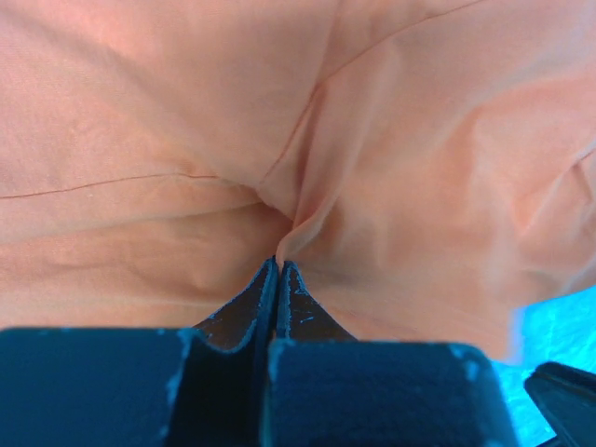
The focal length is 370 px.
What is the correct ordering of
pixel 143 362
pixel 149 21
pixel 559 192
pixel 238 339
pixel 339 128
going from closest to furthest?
pixel 143 362 < pixel 238 339 < pixel 149 21 < pixel 339 128 < pixel 559 192

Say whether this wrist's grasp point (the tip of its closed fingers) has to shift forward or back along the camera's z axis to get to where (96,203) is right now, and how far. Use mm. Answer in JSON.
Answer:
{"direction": "back", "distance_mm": 25}

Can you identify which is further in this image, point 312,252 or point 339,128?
point 312,252

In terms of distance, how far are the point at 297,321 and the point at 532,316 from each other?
24.7 centimetres

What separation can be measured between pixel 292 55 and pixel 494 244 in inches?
5.51

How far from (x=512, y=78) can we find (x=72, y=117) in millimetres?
172

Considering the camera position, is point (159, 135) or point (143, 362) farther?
point (159, 135)

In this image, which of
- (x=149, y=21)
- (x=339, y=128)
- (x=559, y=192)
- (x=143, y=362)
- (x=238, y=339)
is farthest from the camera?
(x=559, y=192)

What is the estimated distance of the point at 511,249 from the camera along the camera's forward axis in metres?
0.202

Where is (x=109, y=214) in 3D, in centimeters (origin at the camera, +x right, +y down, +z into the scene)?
(-6.6, -0.4, 12.7)

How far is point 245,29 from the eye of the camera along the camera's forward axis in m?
0.119

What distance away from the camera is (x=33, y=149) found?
113mm

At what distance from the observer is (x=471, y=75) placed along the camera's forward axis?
5.83 inches

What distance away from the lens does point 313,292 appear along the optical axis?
0.553ft

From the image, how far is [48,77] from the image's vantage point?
11.1 cm

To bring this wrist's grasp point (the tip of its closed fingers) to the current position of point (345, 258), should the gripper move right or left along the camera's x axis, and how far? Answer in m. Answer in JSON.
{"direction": "right", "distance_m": 0.028}

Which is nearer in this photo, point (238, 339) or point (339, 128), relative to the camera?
point (238, 339)

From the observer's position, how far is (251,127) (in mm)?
132

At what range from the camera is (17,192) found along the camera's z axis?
115mm

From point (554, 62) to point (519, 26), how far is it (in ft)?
0.095

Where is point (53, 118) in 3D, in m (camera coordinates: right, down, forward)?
(-0.076, -0.034, 0.113)

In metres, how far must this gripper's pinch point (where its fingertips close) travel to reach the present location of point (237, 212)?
0.030

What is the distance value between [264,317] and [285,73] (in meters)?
0.086

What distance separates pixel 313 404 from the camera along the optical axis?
3.0 centimetres

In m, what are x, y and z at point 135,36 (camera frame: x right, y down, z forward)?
(-0.050, -0.058, 0.111)

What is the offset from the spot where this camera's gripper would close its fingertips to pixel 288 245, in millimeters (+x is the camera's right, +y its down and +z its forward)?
(2, -10, 2)
